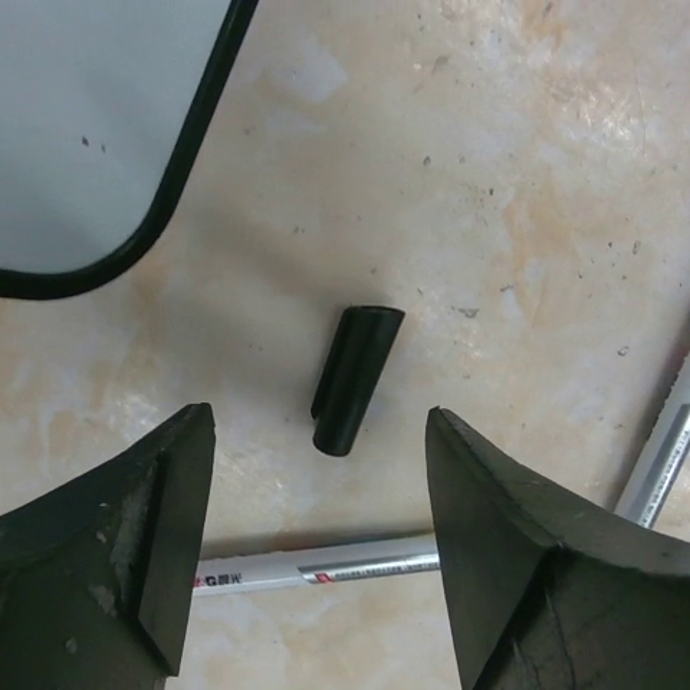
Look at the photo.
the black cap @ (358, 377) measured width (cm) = 1.4
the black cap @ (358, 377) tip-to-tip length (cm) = 4.1
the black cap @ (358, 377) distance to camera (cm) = 15.9
